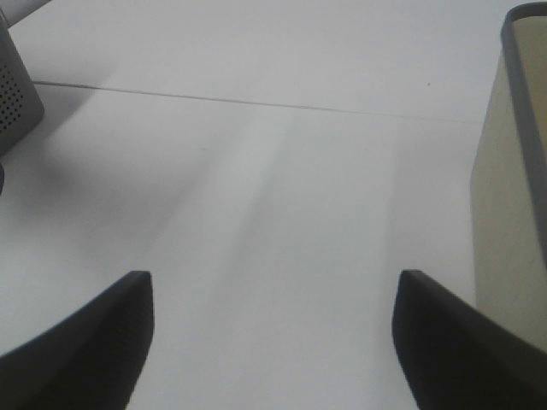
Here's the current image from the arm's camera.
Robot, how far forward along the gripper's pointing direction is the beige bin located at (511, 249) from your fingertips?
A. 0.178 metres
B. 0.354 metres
A
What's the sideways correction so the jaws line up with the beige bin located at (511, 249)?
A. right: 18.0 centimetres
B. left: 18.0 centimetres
A
